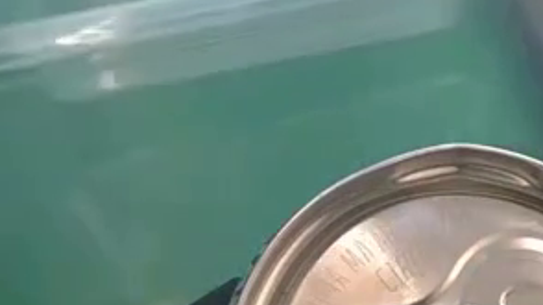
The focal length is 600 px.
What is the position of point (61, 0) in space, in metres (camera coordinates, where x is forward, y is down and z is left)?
(0.356, -0.079, 0.108)

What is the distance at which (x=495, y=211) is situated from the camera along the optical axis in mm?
76

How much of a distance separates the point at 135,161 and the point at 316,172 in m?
0.086

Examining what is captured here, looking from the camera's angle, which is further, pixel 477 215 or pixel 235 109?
pixel 235 109

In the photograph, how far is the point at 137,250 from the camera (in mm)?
285

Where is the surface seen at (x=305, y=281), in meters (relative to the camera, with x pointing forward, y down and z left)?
(0.078, 0.017, -0.005)

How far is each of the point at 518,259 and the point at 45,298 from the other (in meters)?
0.247

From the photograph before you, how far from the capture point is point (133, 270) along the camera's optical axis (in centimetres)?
28.1

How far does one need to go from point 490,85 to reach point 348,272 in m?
0.267

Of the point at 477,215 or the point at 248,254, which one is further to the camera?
the point at 248,254

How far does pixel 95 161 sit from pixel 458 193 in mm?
252

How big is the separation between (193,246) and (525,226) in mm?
223

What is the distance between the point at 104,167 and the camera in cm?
30.6

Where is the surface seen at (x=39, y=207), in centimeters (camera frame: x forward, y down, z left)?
(29.8, 2.6, 10.3)

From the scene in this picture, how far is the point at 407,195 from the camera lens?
0.080 meters

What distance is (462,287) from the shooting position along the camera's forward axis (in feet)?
0.238

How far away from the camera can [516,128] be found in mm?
301

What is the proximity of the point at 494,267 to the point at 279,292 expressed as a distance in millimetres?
28

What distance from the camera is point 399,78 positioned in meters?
0.322

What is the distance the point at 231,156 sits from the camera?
305mm
